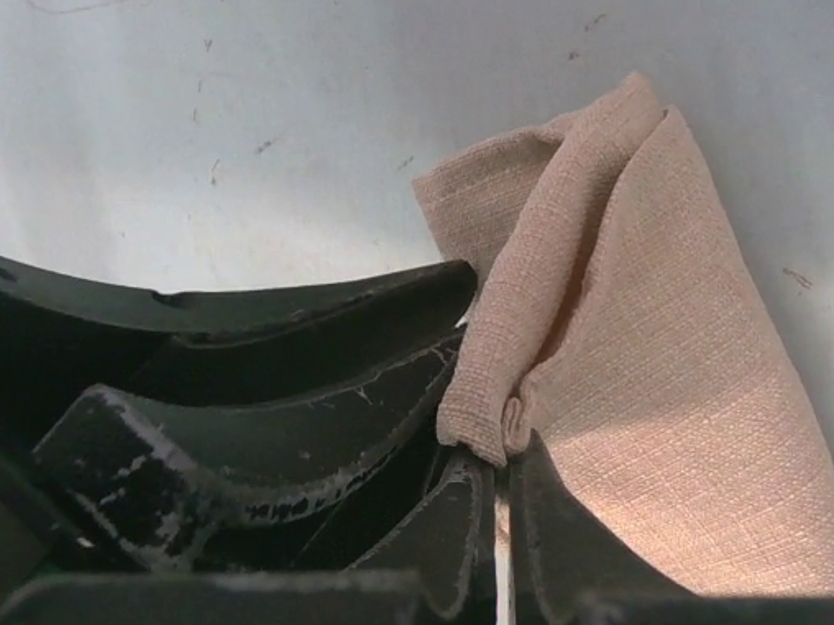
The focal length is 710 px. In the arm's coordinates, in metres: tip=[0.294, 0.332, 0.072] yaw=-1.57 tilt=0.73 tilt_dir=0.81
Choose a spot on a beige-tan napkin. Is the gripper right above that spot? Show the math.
Beige-tan napkin: pixel (624, 353)
Going straight down, the gripper lands at: (621, 350)
Offset right in the picture ≈ 0.013 m
Offset up in the picture ≈ 0.012 m
Picture right, in the arm's axes = (cos(yaw), sin(yaw)) = (cos(-1.57), sin(-1.57)) = (0.001, -1.000)
Picture up, in the arm's axes = (-sin(yaw), cos(yaw)) = (1.000, 0.001)
Move = offset right × picture right + offset up × picture up = 0.013 × (0.001, -1.000) + 0.012 × (1.000, 0.001) = (0.012, -0.013) m
New position = tip + move = (0.294, 0.332) + (0.012, -0.013) = (0.306, 0.319) m
Distance to move = √(0.012² + (-0.013)²) = 0.018 m
Lined up (within 0.02 m)? 0.018 < 0.02, so yes
